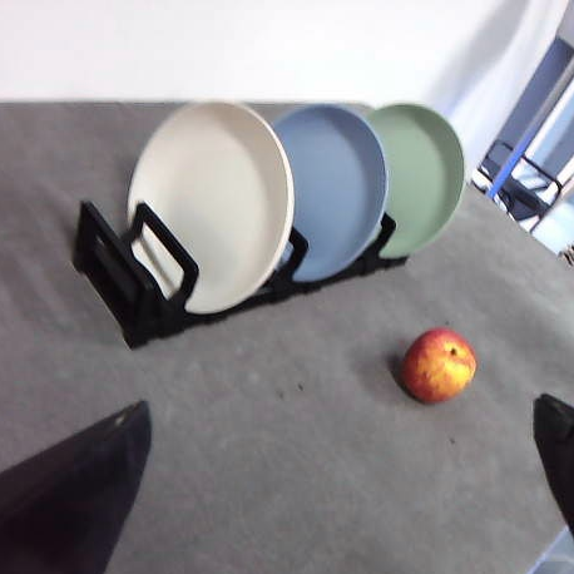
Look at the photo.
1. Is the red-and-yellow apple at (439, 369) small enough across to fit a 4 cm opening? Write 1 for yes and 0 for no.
0
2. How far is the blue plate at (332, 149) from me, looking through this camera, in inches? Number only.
25
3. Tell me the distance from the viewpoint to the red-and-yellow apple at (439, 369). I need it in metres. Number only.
0.57
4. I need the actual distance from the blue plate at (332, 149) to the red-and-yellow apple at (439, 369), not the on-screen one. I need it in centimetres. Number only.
27
